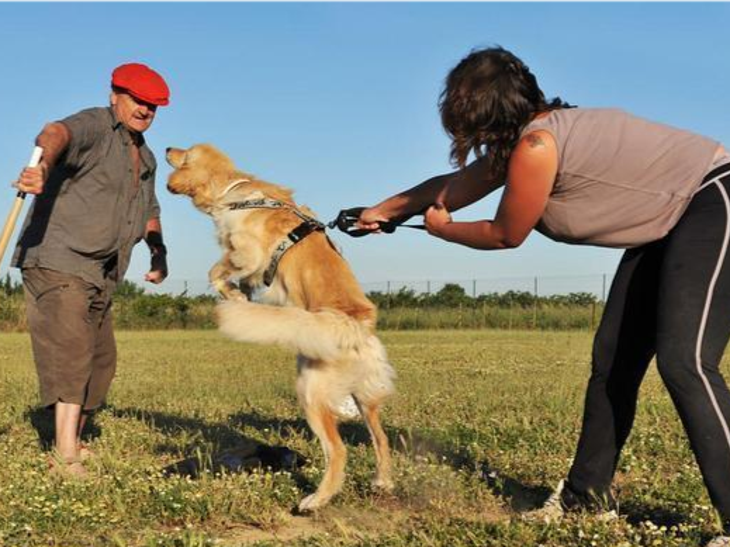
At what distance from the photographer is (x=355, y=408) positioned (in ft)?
20.1

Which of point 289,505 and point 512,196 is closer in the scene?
point 512,196

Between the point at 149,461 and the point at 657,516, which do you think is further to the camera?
the point at 149,461

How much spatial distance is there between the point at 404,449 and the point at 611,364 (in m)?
2.02

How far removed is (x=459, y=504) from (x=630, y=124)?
83.7 inches

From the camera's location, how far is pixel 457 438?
6518 mm

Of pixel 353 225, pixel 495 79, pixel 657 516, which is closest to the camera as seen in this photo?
pixel 495 79

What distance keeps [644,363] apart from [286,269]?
238 centimetres

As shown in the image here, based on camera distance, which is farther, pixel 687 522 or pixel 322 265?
pixel 322 265

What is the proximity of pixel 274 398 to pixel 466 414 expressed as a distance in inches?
88.1

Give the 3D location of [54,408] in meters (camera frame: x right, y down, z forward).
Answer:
(-2.06, 0.89, 5.99)

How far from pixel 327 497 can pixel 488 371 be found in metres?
7.84

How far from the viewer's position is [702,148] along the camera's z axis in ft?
12.4

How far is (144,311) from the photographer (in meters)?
33.3

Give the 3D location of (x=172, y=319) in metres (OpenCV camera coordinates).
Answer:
(-7.09, 1.71, 33.23)

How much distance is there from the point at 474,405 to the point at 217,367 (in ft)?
20.3

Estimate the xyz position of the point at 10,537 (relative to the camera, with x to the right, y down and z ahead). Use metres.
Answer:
(-1.55, 1.16, 3.96)

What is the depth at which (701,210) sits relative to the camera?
145 inches

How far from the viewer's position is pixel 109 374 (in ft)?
21.2

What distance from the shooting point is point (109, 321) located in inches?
255

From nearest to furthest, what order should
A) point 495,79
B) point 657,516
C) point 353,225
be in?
point 495,79 → point 657,516 → point 353,225

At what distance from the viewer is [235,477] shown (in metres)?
5.07

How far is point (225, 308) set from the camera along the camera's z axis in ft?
16.0
